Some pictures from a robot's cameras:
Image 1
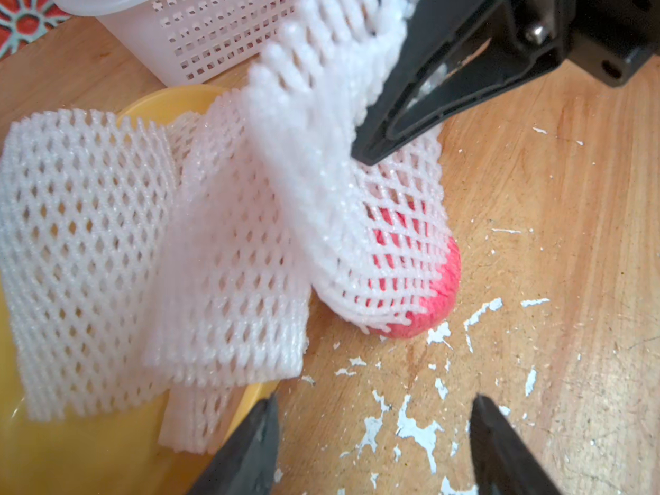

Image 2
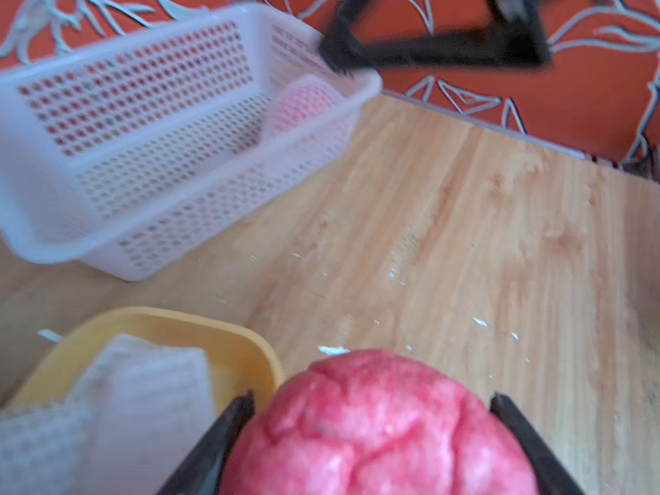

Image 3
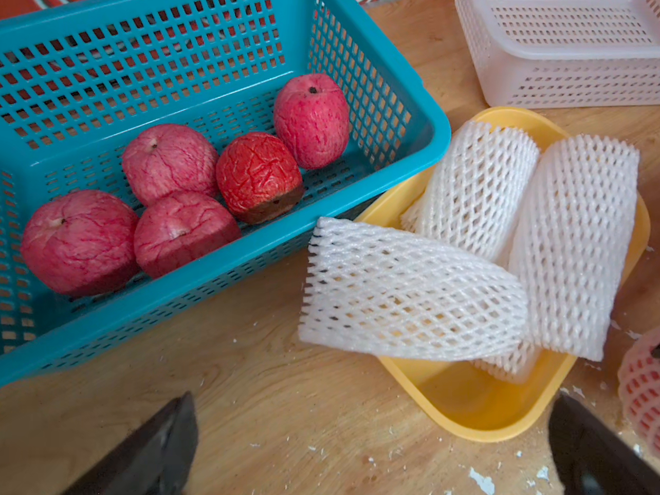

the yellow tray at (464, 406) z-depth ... 26cm
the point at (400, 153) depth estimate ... 29cm
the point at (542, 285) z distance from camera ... 21cm
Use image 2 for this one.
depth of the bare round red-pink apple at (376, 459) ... 7cm
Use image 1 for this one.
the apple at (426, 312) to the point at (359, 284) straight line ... 6cm
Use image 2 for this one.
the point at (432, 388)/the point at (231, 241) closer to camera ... the point at (432, 388)
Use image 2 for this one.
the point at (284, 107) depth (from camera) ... 40cm
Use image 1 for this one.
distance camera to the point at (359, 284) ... 13cm
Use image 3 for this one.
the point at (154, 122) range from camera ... 38cm
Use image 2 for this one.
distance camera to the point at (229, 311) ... 35cm
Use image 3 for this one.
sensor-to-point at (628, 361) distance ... 22cm
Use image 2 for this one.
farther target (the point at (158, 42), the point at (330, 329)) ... the point at (158, 42)
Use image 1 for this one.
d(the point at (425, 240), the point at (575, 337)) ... 14cm
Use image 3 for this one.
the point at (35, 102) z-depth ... 33cm
